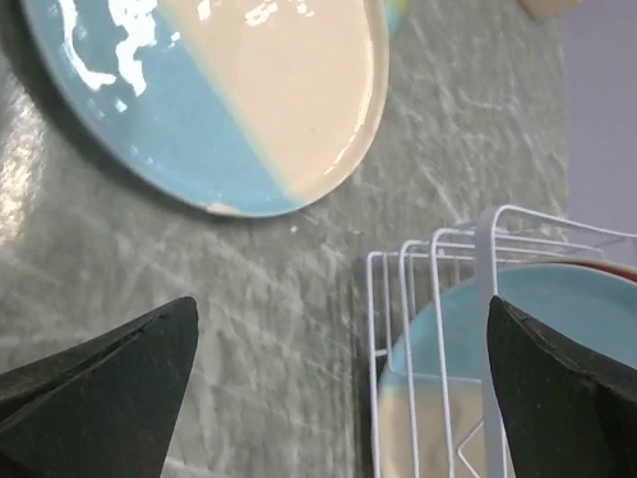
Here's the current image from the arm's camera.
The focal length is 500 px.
Input: how far away is the point at (92, 371) from the camera in this shot
Output: about 95 mm
Input: If I'm looking through this camera, how far away is the cream-and-blue racked plate at (605, 321)?
Output: about 254 mm
Input: Please estimate how far the cream-and-blue racked plate at (605, 321) lies from the point at (600, 292).
Output: about 16 mm
Input: Tell me how far into the scene the point at (409, 477) sits, measured from the camera.
Output: about 304 mm
Input: Estimate the camera's range to the point at (55, 323).
Output: about 214 mm
Input: Estimate the distance from the camera to the point at (581, 83).
Output: about 642 mm
Input: closest to cam between the point at (441, 109) and the point at (379, 9)?
Output: the point at (379, 9)
Input: Are the camera and the point at (600, 292) less than 500 mm apart? True or false?
Output: true
